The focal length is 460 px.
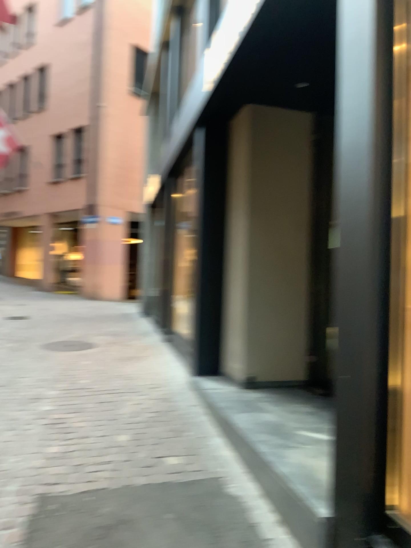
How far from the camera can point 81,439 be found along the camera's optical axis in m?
3.16

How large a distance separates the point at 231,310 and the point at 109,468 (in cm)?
188

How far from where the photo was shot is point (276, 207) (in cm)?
430

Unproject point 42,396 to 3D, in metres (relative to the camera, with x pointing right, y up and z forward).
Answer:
(-1.42, -1.12, 4.03)

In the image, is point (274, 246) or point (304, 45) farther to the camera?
point (274, 246)

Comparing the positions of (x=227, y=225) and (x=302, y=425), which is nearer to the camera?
(x=302, y=425)

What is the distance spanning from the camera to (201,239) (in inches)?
185

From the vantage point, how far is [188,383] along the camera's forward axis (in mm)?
4566

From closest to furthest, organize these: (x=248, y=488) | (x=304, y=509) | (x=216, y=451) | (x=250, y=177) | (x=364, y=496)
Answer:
(x=364, y=496), (x=304, y=509), (x=248, y=488), (x=216, y=451), (x=250, y=177)

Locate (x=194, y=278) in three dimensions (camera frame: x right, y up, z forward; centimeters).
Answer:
(-10, -11, 473)

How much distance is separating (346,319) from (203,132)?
3.38 m

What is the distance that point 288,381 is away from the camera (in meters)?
4.24

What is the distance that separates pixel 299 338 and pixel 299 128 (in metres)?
1.99

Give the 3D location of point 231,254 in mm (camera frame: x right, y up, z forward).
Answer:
(247, 124, 4285)

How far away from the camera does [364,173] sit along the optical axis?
1.68 m

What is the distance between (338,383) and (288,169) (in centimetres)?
297

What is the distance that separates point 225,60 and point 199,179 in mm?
1430

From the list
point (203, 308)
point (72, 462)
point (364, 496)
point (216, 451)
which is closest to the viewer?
point (364, 496)

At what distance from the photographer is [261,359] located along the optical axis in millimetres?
4211

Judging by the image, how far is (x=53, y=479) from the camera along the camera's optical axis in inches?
102

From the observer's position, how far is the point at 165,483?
259 centimetres

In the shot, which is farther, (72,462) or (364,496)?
(72,462)

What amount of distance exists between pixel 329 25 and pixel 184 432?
2.91 meters
